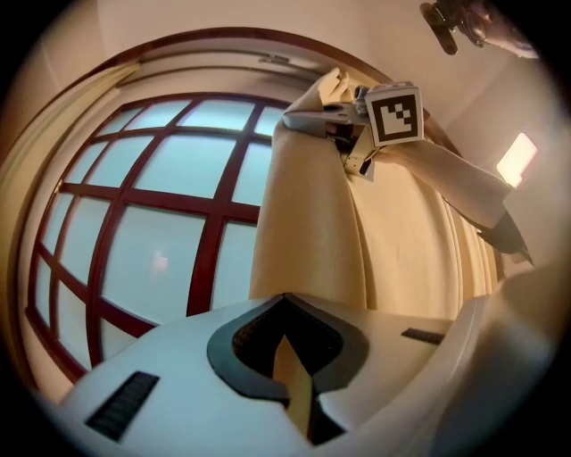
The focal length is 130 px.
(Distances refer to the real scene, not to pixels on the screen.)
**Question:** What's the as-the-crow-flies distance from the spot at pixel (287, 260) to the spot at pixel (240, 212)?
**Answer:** The distance separating the spot at pixel (287, 260) and the spot at pixel (240, 212) is roughly 18.7 cm.

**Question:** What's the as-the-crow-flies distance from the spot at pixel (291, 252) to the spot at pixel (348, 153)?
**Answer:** The distance separating the spot at pixel (291, 252) and the spot at pixel (348, 153) is roughly 18.2 cm.

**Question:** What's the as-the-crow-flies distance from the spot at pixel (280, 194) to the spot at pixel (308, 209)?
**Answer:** The distance separating the spot at pixel (280, 194) and the spot at pixel (308, 209) is roughly 3.3 cm.

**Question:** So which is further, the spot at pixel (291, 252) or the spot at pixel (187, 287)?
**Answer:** Between the spot at pixel (291, 252) and the spot at pixel (187, 287), the greater distance from the camera belongs to the spot at pixel (187, 287).

